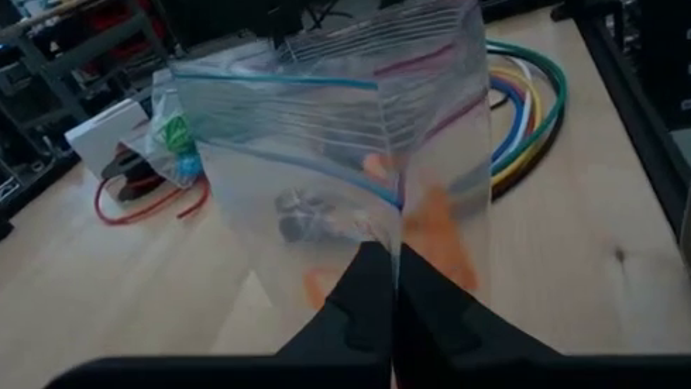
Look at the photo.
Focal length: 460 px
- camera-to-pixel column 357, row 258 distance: 0.10 metres
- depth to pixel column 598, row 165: 0.28 metres
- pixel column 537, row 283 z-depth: 0.22 metres
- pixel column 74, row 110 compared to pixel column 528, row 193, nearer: Pixel column 528, row 193
